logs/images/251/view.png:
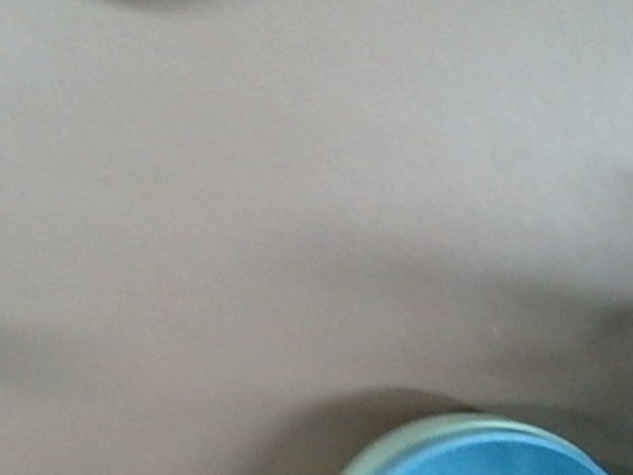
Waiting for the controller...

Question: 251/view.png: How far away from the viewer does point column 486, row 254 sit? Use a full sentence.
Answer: Point column 486, row 254 has a depth from the camera of 35.3 cm.

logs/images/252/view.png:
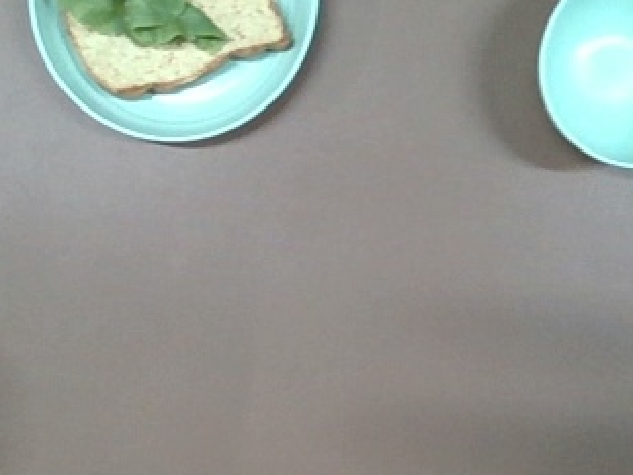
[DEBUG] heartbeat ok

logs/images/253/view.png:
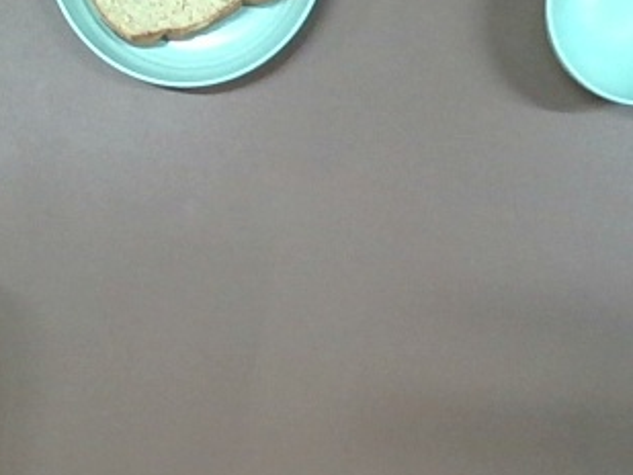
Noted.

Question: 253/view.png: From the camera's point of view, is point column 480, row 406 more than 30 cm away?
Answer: Yes

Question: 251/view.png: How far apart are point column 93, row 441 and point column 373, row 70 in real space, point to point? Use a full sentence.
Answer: Measured point to point, point column 93, row 441 and point column 373, row 70 are 19.8 cm apart.

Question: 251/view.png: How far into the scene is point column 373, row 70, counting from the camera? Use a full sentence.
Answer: Along the camera's viewing axis, point column 373, row 70 is 33.5 cm out.

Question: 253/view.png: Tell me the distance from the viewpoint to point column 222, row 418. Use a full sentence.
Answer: Point column 222, row 418 is at a depth of 61.3 cm.

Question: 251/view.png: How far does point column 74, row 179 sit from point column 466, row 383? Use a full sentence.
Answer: Taking depth into account, point column 466, row 383 and point column 74, row 179 are 19.3 cm apart.

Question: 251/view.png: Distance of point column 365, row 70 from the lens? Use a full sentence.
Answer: The camera sees point column 365, row 70 at a depth of 33.4 cm.

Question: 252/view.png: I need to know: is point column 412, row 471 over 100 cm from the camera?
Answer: No

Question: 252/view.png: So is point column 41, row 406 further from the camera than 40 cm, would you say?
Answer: Yes

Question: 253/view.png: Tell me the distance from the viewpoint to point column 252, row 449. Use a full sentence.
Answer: Measured from the camera, point column 252, row 449 is 61.4 cm away.

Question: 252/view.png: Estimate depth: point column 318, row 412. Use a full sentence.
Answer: Point column 318, row 412 has a depth from the camera of 58.8 cm.

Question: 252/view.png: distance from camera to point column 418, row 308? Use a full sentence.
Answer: As far as I can tell, point column 418, row 308 is 58.6 cm from the camera.

